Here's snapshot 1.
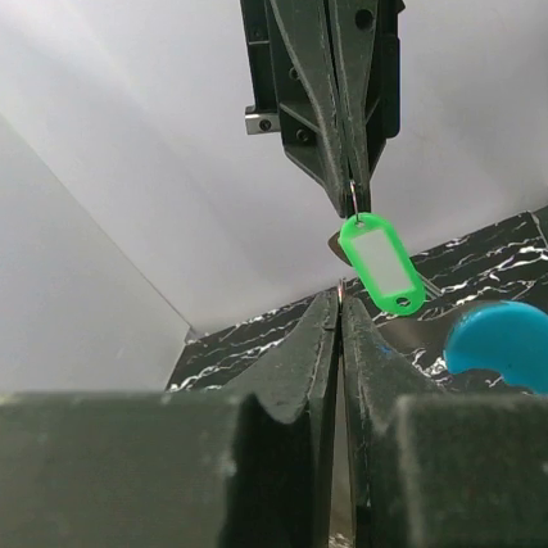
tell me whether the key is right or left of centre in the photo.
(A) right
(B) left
(A)

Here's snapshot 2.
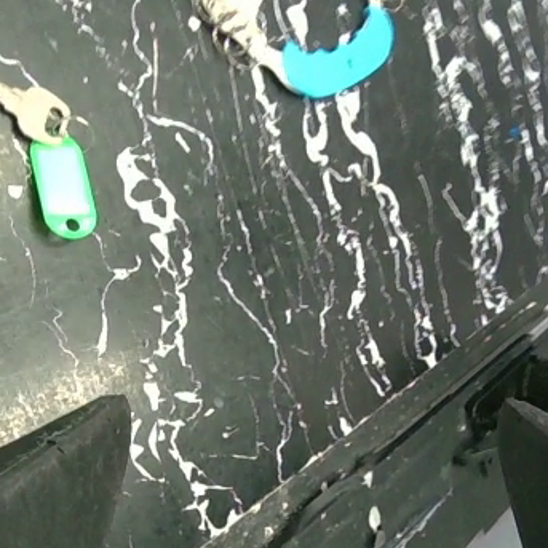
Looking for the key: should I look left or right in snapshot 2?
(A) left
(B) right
(A)

